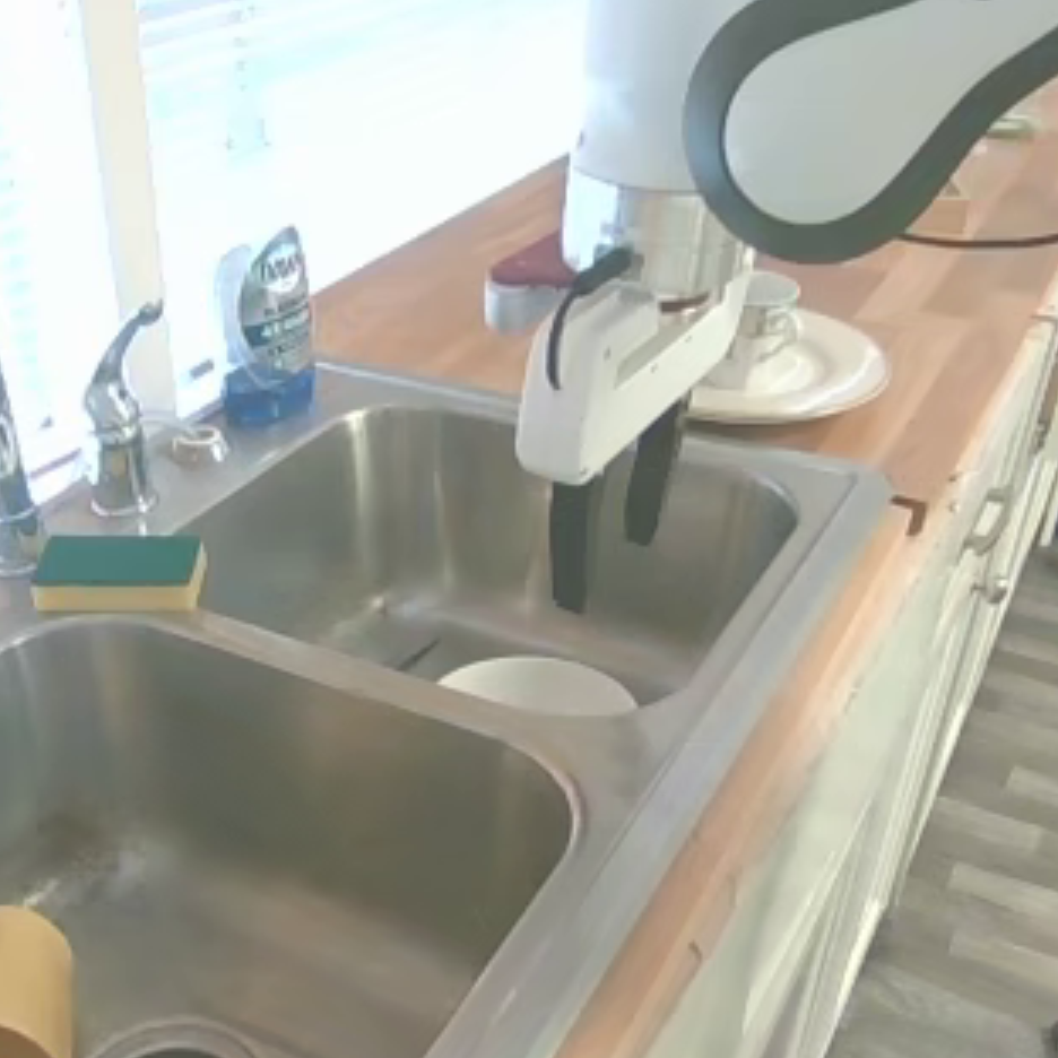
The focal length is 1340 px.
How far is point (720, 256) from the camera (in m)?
0.62
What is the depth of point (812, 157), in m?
0.48
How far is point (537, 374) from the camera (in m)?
0.61
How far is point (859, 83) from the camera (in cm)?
46.6
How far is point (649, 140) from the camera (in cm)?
59.3
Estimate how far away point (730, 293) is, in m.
0.73
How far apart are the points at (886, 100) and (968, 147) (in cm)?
3.5
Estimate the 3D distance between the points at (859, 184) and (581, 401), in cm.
15.8
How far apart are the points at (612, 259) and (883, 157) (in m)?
0.16
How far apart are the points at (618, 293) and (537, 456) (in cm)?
8.5
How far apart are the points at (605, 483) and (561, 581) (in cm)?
6.6
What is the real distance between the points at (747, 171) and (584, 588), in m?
0.26
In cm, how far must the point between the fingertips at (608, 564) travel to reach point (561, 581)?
5.1
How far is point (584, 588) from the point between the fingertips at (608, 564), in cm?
5.2
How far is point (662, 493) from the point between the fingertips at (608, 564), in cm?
5.2
